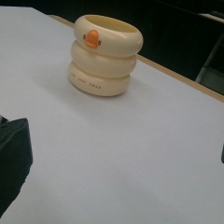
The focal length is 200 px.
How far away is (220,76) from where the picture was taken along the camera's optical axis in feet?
5.279

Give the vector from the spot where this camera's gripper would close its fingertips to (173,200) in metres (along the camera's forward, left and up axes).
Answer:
(0.084, -0.052, -0.079)

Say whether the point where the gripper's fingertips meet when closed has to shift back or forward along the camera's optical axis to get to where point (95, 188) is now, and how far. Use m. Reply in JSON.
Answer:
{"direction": "forward", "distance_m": 0.074}

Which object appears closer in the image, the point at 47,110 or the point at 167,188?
the point at 167,188

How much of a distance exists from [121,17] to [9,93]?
1.456 meters

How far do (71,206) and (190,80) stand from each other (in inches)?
17.91

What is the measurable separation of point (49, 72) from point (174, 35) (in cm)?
165.3

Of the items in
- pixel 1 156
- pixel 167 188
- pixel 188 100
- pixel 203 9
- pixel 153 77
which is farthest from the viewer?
pixel 203 9

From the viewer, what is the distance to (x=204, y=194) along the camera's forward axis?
0.211 m

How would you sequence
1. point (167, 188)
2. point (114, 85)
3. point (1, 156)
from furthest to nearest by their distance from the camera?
point (114, 85) → point (167, 188) → point (1, 156)

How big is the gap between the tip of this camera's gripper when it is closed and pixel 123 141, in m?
0.138

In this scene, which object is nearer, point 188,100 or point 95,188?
point 95,188

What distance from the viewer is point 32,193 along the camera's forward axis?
16.7 cm

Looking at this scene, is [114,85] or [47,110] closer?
[47,110]

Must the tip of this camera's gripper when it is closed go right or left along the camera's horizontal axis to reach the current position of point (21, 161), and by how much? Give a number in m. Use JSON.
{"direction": "left", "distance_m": 0.042}

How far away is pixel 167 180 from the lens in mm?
214

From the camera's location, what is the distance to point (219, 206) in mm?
204

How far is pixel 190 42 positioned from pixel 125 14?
0.590 meters

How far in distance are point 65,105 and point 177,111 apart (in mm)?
185

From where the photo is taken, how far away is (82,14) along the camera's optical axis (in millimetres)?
1509

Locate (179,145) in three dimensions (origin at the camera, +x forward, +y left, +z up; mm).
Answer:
(269, -89, -44)

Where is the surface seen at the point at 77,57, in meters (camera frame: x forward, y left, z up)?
(0.289, 0.050, 0.078)

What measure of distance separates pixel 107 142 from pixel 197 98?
246 mm

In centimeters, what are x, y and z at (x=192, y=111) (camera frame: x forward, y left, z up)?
(35.4, -14.0, 0.1)

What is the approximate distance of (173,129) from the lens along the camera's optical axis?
0.295 meters

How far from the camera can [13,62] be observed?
1.111ft

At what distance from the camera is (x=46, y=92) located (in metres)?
0.289
